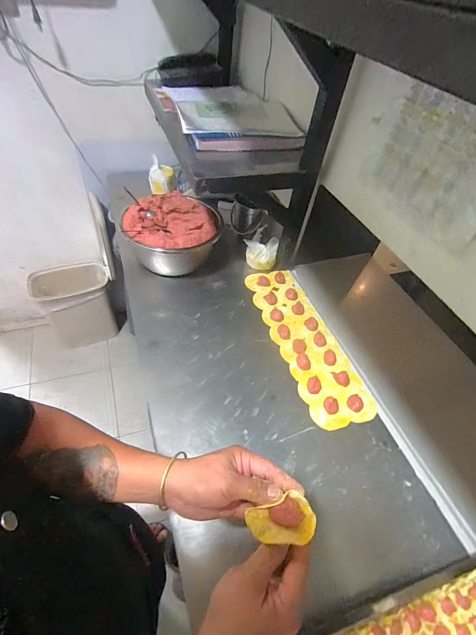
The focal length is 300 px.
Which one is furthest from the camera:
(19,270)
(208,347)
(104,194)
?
(19,270)

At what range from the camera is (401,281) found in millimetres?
1198

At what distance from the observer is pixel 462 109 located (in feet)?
1.60

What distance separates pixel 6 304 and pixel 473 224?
187.6 centimetres

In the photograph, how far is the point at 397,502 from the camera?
54.8cm

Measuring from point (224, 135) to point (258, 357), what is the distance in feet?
1.72

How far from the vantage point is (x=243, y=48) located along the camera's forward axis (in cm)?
106.9

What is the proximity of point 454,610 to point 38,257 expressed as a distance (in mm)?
1754

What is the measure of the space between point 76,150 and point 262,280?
2.738 ft

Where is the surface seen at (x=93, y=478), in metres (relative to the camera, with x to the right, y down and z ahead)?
(-0.173, 0.194, 0.331)

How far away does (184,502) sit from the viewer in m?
0.33

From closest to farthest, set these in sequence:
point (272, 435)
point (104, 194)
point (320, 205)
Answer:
1. point (272, 435)
2. point (320, 205)
3. point (104, 194)

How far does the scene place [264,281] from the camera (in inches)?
35.18

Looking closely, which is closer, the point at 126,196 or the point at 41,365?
the point at 126,196

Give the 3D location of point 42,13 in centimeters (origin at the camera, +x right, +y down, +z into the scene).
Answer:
(-50.2, -76.7, 80.3)

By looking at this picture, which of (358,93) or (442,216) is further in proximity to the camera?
(358,93)

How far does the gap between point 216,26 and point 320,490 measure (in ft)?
3.91

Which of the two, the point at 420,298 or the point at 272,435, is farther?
the point at 420,298

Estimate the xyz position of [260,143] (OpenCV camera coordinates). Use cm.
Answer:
(4.9, -41.6, 77.2)

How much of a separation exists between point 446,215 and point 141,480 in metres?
0.61

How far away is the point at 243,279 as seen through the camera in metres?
0.91

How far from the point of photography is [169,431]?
58.7cm

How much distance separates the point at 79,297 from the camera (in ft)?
4.36
